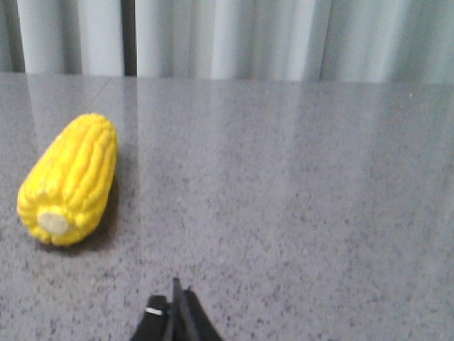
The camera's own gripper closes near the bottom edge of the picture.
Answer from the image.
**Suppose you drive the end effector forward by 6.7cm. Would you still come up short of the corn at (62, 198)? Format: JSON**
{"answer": true}

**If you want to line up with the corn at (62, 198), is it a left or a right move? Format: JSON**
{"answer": "left"}

